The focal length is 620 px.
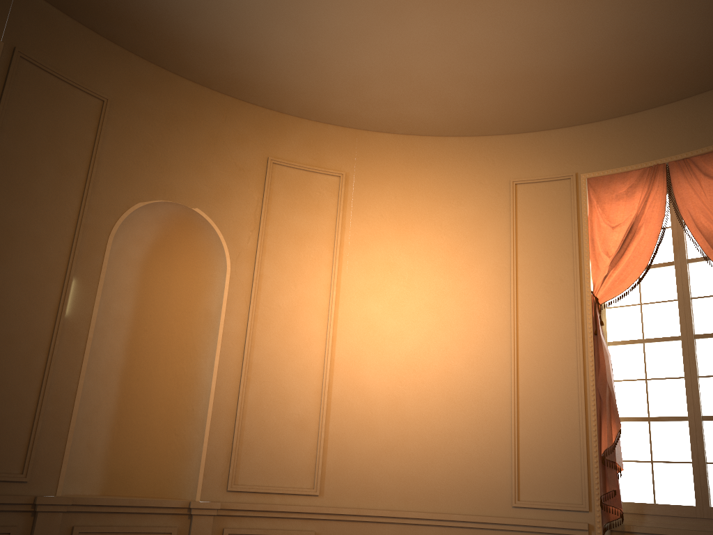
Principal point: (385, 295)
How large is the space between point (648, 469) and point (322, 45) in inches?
161

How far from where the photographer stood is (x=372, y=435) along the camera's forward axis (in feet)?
16.5

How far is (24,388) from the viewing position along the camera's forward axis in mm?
3982

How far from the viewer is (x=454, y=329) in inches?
208

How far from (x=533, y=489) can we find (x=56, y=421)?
3466 millimetres

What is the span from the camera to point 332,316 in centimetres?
524

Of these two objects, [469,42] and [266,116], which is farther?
[266,116]

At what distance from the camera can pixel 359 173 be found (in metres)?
5.69

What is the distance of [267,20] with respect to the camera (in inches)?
177

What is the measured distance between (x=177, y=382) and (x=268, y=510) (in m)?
1.26

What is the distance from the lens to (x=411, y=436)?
16.6 ft

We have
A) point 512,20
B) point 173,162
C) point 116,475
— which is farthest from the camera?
point 173,162

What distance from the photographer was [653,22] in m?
4.32

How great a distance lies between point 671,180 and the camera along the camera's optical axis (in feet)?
16.4

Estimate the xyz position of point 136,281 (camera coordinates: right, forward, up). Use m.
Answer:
(-2.04, 5.05, 0.12)

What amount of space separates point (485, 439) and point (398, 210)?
216 centimetres

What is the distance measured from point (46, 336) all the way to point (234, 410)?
1433 millimetres

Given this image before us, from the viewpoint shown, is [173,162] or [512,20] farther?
[173,162]

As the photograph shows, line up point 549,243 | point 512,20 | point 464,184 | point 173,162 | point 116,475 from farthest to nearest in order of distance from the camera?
point 464,184, point 549,243, point 173,162, point 116,475, point 512,20

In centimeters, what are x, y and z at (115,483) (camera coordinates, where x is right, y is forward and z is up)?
(-204, 467, -142)

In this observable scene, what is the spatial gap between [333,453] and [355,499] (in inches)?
15.5

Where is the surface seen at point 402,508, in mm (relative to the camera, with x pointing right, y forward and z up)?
(135, 4882, -1677)

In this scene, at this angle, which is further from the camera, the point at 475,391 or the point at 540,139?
the point at 540,139
